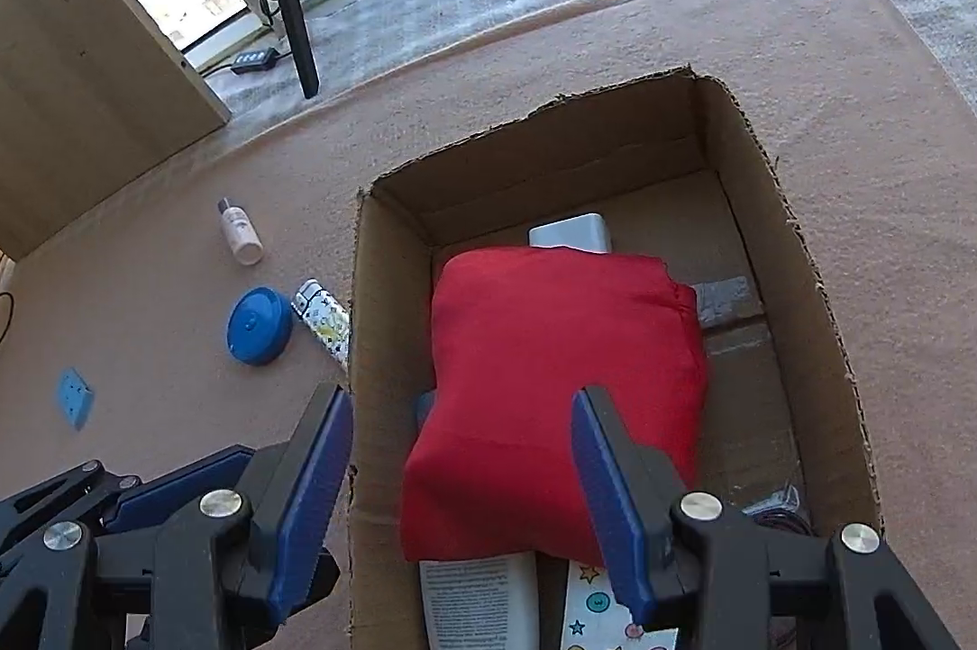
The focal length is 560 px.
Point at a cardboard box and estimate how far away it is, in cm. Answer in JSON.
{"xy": [663, 152], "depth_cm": 24.2}
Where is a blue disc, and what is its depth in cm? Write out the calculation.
Pixel: (258, 330)
Edges: (247, 364), (272, 289)
Apparent span = √((272 - 247)² + (364 - 289)²) = 79 px
True span ≈ 4.9 cm
Depth = focal length × true span / apparent span = 560 × 4.9 / 79 = 34.7 cm
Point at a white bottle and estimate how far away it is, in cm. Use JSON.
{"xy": [483, 636], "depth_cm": 16.9}
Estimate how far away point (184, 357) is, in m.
0.368
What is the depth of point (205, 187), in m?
0.458
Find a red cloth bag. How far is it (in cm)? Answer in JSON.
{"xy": [528, 327], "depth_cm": 18.7}
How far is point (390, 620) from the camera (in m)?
0.176
